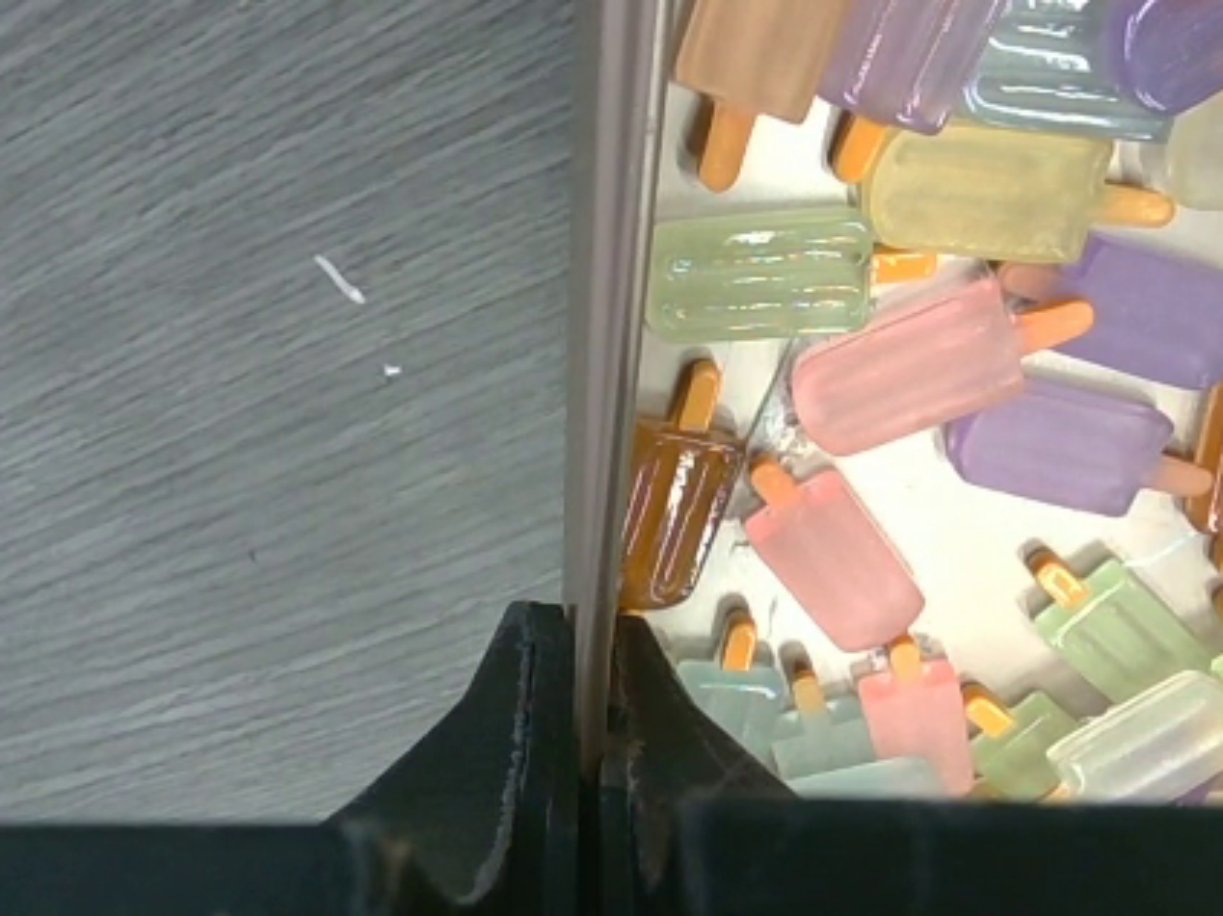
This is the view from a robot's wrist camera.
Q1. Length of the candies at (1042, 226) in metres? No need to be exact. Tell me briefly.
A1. Around 0.03 metres, longest side.

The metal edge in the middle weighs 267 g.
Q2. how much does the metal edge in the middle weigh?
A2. It weighs 267 g.

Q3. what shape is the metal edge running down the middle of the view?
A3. long, straight and narrow

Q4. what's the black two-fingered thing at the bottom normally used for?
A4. It's used for gripping and picking things up.

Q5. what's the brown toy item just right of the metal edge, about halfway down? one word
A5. popsicle

